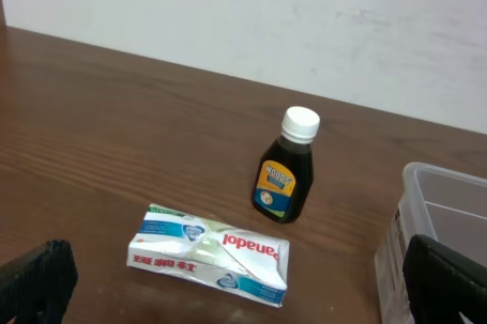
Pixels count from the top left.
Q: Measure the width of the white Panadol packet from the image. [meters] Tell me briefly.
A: Maybe 0.047 m.
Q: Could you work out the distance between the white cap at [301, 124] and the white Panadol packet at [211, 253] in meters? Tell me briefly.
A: Roughly 0.125 m.
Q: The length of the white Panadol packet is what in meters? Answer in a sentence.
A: My estimate is 0.118 m.
